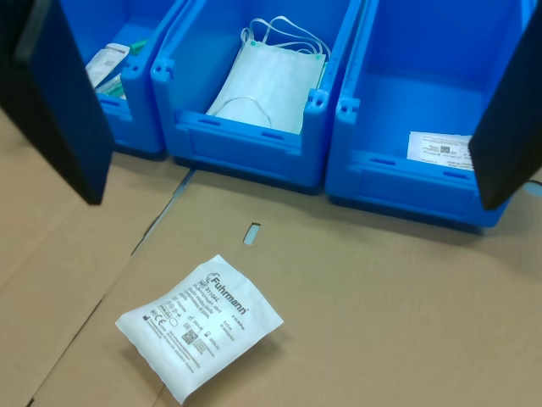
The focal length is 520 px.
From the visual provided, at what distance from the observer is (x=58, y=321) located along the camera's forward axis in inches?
14.69

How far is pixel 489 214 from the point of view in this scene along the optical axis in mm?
437

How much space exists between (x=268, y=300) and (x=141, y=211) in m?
0.146

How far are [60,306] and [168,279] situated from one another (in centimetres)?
7.9

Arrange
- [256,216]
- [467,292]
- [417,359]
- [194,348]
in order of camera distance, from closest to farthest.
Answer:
1. [194,348]
2. [417,359]
3. [467,292]
4. [256,216]

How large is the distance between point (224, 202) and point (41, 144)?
38.2 centimetres

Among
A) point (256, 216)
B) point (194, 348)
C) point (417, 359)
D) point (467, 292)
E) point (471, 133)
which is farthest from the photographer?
point (471, 133)

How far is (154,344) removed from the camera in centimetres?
33.4

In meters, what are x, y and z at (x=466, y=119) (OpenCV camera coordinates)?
(0.203, -0.087, 0.556)

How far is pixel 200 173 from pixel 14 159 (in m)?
0.177

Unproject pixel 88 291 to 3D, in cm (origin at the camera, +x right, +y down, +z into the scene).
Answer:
(-13.8, 6.7, 39.5)

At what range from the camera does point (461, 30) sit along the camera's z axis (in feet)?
1.814

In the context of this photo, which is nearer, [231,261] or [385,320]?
[385,320]

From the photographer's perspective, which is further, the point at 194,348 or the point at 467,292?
the point at 467,292

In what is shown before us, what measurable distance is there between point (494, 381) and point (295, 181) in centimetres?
22.5

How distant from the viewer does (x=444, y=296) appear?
0.411 m

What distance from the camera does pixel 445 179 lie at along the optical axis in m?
0.427

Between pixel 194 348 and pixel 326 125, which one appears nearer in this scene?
pixel 194 348

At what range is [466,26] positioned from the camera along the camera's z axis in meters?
0.549

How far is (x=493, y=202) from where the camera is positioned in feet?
0.366

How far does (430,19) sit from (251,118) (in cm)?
21.7

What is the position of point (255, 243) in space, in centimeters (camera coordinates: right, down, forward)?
(-1.5, 3.5, 44.1)

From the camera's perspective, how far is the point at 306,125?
41.9 centimetres
